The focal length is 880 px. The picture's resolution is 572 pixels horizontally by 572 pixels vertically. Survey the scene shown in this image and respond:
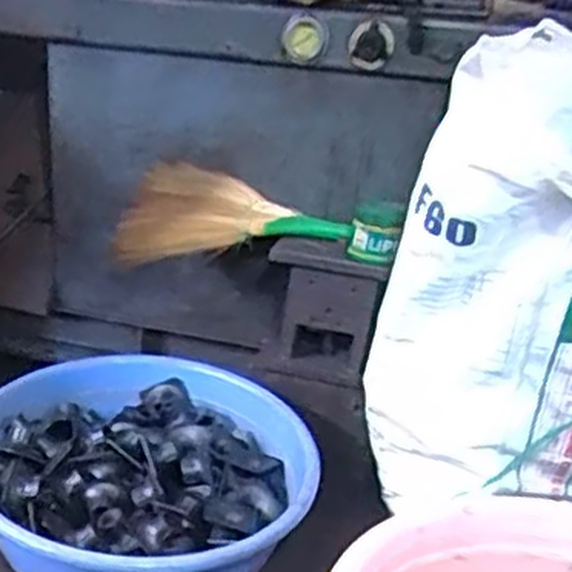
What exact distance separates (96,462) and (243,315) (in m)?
0.47

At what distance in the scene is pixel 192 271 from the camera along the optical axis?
1.80 metres

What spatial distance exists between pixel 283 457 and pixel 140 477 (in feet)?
0.92

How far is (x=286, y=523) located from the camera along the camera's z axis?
4.645 ft

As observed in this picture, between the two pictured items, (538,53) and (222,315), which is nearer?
(538,53)

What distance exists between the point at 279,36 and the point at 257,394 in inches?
25.26

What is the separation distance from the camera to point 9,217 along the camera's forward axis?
215.8 centimetres

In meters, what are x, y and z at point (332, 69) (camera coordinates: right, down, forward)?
(0.074, -0.375, 1.705)

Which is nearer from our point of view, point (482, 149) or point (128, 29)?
point (482, 149)

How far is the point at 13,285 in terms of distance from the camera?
2157mm

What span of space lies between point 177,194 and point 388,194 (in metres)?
0.39

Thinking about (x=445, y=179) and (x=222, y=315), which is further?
(x=222, y=315)

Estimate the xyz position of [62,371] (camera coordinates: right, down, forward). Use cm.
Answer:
(-46.2, 17.3, 178.9)

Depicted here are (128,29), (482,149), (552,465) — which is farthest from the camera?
(128,29)

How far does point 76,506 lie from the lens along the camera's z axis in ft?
4.73

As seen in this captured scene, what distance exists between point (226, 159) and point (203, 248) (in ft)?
0.62

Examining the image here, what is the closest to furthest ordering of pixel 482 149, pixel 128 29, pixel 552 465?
pixel 482 149 → pixel 552 465 → pixel 128 29

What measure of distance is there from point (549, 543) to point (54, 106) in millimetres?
1370

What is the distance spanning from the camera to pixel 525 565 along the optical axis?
901 mm

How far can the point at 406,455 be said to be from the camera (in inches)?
61.51

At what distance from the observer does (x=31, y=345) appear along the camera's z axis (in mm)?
2005

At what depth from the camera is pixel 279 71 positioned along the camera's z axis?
67.22 inches

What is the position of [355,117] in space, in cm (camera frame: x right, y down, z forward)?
(11.6, -29.3, 170.9)
